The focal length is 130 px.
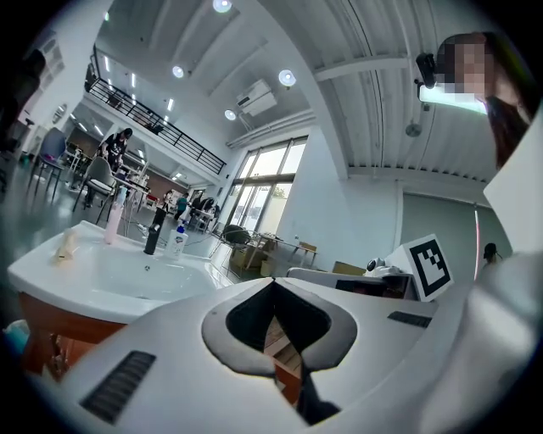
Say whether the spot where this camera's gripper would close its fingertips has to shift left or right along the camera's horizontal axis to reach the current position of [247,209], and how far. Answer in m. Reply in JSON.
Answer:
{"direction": "left", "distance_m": 0.881}

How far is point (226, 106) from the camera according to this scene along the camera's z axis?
4.823 m

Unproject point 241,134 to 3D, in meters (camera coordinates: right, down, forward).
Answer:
(-1.654, -4.333, 6.092)

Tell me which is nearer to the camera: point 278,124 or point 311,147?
point 311,147

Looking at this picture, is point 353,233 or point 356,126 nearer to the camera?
point 356,126

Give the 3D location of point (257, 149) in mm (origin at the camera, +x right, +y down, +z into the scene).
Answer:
(-706, -3117, 5657)

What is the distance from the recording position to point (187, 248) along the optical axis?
2.018m

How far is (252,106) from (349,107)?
14.077 feet

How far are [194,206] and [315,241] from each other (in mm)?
4837

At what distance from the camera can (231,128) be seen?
5913 mm

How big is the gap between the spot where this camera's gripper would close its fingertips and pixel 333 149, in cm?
229.3

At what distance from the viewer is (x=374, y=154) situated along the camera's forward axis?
1811mm

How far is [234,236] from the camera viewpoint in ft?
5.254

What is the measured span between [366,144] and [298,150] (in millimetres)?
2671

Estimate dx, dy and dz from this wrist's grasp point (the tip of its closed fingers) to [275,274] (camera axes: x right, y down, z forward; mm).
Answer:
(46, 1089, 2265)

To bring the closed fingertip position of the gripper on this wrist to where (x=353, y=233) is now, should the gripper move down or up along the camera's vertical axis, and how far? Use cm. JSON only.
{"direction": "down", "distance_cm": 26.1}

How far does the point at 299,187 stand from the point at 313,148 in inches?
50.78

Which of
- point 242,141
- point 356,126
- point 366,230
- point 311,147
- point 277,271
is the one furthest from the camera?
point 242,141

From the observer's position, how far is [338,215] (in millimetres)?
2285

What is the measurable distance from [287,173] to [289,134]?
1753 mm

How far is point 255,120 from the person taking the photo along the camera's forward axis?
5.026m

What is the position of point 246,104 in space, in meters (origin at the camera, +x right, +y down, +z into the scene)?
(-1.011, -4.323, 4.041)

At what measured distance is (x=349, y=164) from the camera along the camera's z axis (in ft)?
7.639

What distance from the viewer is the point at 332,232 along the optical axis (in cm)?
225.6

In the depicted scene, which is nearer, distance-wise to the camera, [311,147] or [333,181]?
[333,181]

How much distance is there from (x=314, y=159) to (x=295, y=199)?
1.192 metres

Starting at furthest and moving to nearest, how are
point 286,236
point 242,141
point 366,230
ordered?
point 242,141, point 286,236, point 366,230
